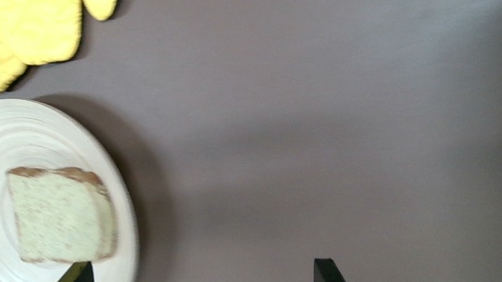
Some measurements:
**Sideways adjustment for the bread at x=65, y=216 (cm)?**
left 17 centimeters

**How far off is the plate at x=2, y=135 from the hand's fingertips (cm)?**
about 38 centimeters

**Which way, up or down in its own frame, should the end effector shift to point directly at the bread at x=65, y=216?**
down

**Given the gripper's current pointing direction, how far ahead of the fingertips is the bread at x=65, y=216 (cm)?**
about 25 centimeters

